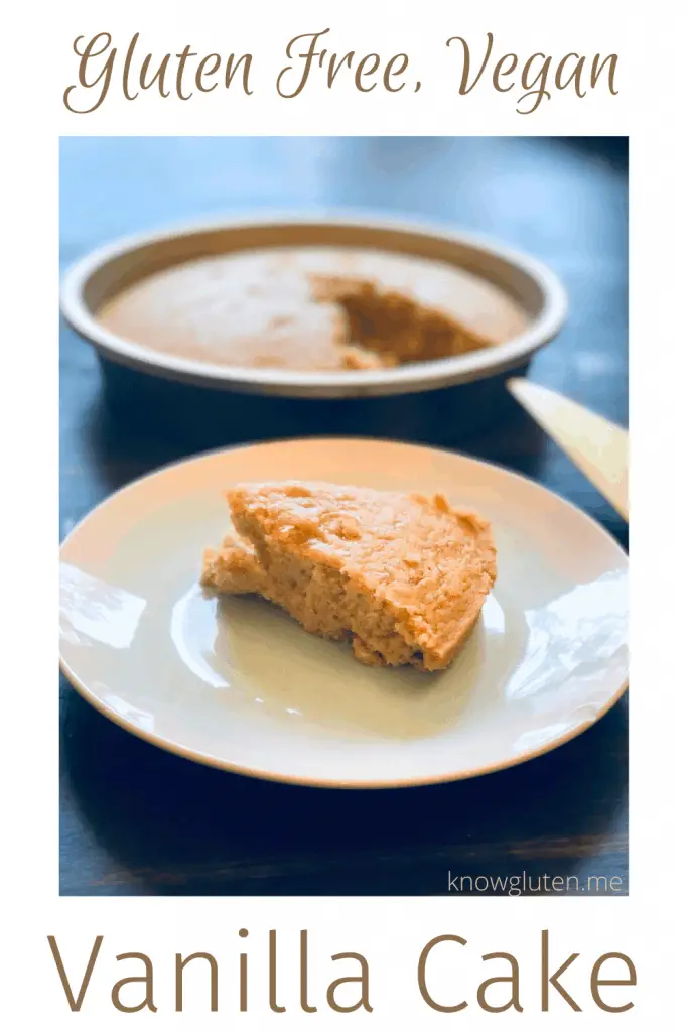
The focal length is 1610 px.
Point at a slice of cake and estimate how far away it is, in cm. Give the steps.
Location: (360, 565)
Opposite edges: (228, 534), (484, 597)
Span in the image = sqrt((484 - 228)^2 + (597 - 534)^2) = 264 px
Actual span: about 9.2 cm
Distance = focal length * actual span / span in the image = 1610 * 9.2 / 264 = 56.1 cm
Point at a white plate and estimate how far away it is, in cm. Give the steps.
Location: (316, 683)
Opposite edges: (60, 617), (627, 642)
Span in the image = sqrt((627 - 60)^2 + (642 - 617)^2) = 568 px
Actual span: about 19.7 cm
Distance = focal length * actual span / span in the image = 1610 * 19.7 / 568 = 55.8 cm
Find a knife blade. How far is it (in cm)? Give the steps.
Location: (581, 438)
Opposite edges: (519, 378), (628, 520)
Span in the image = sqrt((628 - 519)^2 + (520 - 378)^2) = 179 px
Actual span: about 7.4 cm
Distance = focal length * actual span / span in the image = 1610 * 7.4 / 179 = 66.6 cm
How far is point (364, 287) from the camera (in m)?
0.847
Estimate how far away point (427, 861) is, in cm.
51.6
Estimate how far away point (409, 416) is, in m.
0.693
